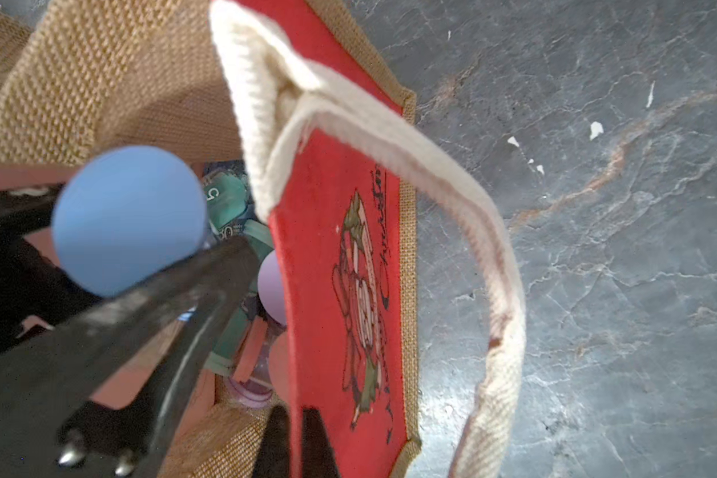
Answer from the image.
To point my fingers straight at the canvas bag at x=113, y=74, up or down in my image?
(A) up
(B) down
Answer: (A)
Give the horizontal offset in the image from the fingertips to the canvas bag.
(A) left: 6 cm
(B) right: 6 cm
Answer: (A)
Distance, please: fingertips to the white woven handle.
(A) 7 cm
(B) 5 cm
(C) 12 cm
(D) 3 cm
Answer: (A)
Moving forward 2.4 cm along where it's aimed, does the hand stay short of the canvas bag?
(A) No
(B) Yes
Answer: (B)
